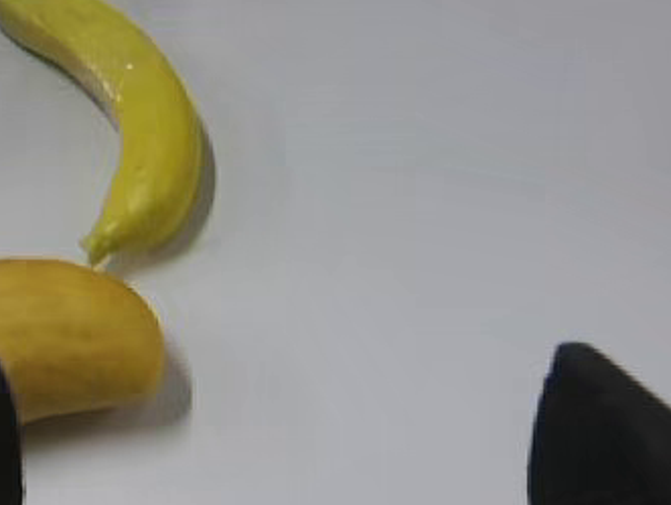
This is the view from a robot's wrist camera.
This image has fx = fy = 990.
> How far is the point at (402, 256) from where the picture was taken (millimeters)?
394 millimeters
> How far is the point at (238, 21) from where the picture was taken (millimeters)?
471 millimeters
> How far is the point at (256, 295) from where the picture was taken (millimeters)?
383 millimeters
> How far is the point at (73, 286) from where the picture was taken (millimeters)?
322 millimeters
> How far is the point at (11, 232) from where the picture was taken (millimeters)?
395 millimeters
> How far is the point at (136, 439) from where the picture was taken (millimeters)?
348 millimeters
